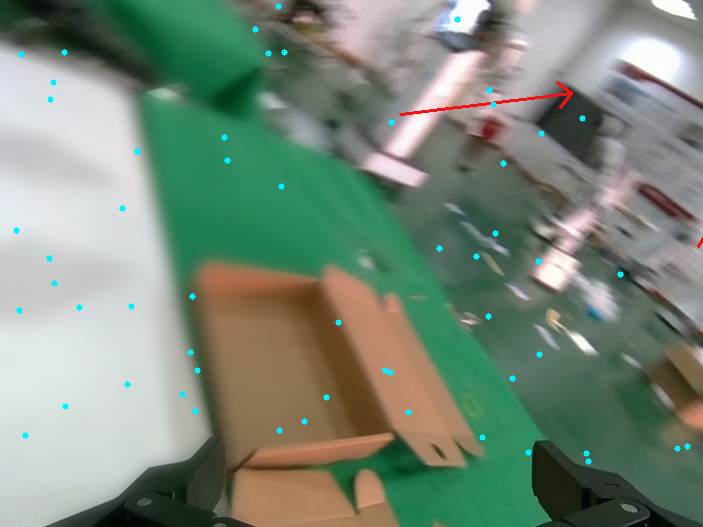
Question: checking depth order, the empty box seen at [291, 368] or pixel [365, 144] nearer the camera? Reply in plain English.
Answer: I'd say the empty box seen at [291, 368].

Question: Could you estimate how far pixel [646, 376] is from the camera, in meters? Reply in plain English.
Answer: The depth is 3.82 meters.

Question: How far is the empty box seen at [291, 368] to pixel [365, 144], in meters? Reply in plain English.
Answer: Around 2.92 meters, point to point.

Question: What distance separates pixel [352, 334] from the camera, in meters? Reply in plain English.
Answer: I'd estimate 0.57 meters.

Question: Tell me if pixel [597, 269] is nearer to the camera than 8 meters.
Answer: yes

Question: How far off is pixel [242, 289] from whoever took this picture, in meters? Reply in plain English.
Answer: Roughly 0.57 meters.

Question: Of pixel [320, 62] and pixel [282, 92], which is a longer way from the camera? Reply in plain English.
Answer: Pixel [320, 62] is more distant.

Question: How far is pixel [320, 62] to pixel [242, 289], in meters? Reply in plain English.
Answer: 6.29 meters or so.

